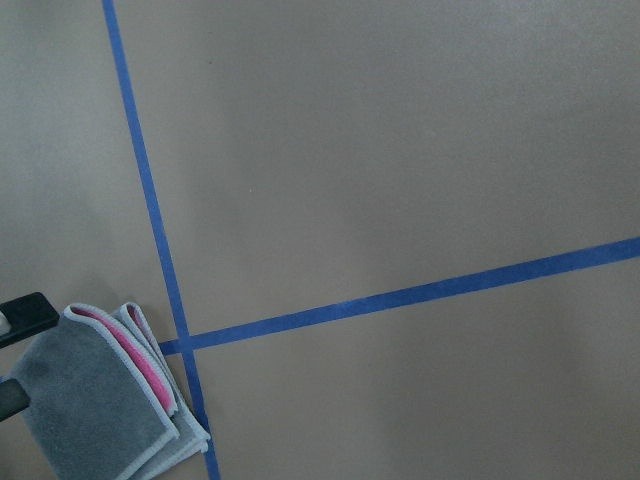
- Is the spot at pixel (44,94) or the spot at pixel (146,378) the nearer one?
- The spot at pixel (146,378).
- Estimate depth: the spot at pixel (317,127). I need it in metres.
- 0.299 m.
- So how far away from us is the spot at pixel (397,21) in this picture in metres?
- 0.280 m.
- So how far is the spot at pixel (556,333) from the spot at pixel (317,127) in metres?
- 0.186 m.
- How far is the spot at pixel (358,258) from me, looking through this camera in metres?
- 0.290 m.
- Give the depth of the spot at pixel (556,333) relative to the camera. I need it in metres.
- 0.253 m.
